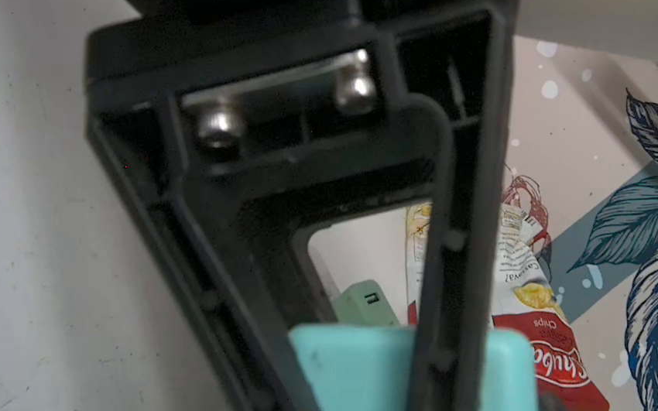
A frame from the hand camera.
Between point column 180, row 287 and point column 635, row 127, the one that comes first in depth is point column 180, row 287.
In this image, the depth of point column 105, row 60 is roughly 0.075 meters.
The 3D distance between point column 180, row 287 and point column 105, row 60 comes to 0.031 meters.
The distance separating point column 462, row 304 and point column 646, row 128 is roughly 0.649 meters.
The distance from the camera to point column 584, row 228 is 0.631 meters.
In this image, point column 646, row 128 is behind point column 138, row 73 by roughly 0.516 meters.
